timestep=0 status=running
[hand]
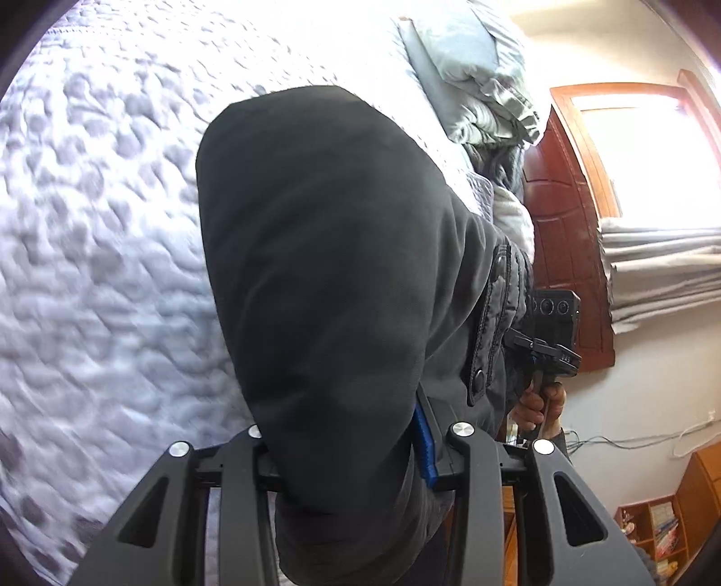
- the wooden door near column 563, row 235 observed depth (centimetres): 108.1
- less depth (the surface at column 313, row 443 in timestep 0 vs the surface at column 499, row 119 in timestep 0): surface at column 313, row 443 in timestep 0
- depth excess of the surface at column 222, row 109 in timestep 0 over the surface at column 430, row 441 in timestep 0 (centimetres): 8.5
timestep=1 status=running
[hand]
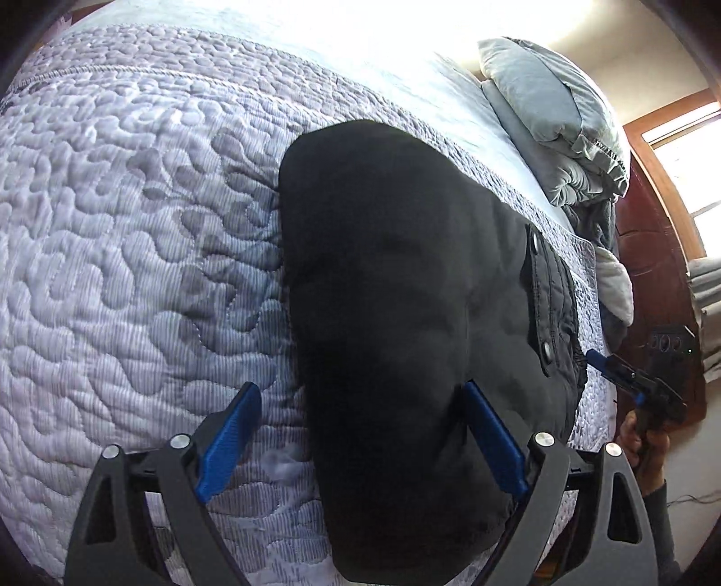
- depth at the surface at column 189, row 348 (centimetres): 8.9
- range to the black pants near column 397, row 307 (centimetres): 10.1
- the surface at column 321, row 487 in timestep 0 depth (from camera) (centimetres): 6.8
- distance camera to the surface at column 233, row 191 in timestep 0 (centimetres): 6.8
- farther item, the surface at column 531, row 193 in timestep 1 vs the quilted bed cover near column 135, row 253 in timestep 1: surface at column 531, row 193 in timestep 1
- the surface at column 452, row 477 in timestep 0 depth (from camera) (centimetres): 6.1
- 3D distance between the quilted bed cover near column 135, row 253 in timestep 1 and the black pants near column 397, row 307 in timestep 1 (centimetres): 10.9
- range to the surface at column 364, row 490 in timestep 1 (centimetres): 8.8
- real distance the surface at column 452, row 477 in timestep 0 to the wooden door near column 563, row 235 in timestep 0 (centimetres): 148.9
